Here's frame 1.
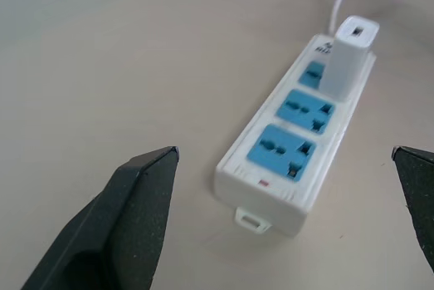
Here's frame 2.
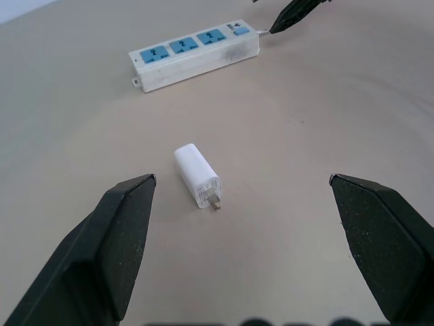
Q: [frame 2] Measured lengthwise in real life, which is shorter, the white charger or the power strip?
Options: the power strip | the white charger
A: the white charger
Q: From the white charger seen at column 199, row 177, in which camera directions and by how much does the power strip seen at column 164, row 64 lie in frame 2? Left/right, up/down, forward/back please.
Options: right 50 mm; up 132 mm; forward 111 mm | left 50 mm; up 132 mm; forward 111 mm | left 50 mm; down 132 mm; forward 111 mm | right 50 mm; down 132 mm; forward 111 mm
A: left 50 mm; up 132 mm; forward 111 mm
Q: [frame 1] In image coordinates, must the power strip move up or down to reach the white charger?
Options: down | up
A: up
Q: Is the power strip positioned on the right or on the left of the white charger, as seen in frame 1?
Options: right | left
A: left
